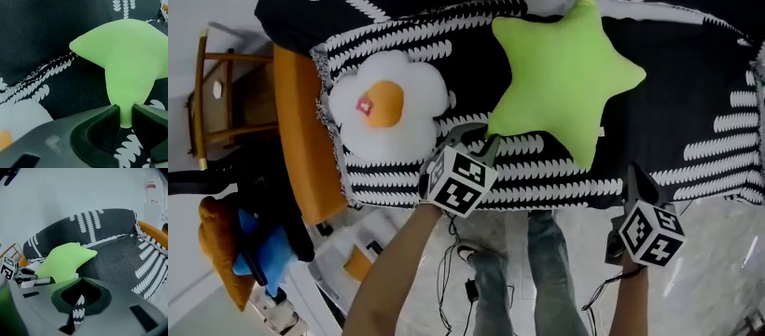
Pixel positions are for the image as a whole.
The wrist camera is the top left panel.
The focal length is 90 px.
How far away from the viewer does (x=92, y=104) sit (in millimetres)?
215

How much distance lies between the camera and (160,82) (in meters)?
0.194

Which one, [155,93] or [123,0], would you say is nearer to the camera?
[155,93]

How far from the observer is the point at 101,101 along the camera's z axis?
211mm

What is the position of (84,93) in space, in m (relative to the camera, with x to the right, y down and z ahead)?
(0.000, 0.024, 0.238)

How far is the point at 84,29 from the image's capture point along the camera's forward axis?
32.0cm

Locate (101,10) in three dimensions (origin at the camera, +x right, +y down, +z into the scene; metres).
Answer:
(0.047, -0.316, 0.289)

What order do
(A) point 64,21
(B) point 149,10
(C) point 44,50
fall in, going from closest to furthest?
(A) point 64,21
(C) point 44,50
(B) point 149,10

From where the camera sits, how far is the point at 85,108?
213mm

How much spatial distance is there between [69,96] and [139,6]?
0.624 meters

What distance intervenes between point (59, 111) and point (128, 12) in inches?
21.52

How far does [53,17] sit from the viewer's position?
0.259 meters

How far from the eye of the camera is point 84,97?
0.232 m

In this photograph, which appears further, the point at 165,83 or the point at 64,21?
the point at 64,21

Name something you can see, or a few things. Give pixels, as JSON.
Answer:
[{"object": "star pillow", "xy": [128, 59]}, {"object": "egg pillow", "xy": [2, 132]}]

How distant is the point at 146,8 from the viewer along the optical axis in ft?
1.120

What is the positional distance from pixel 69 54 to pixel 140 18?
51.0cm

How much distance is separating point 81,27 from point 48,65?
0.192 meters
